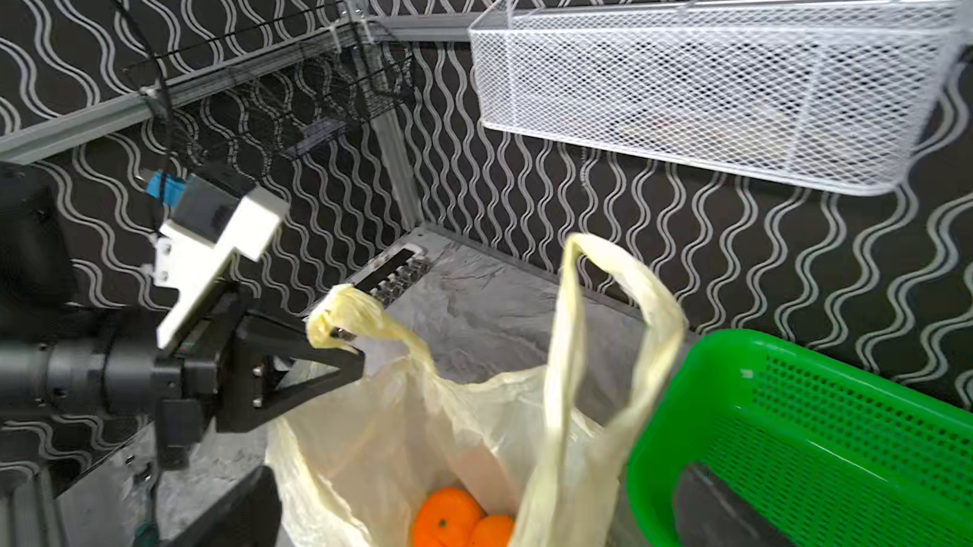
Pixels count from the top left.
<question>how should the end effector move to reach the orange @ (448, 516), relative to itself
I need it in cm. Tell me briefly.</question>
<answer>Should be 3.5 cm left, 30.9 cm down and 19.3 cm forward.</answer>
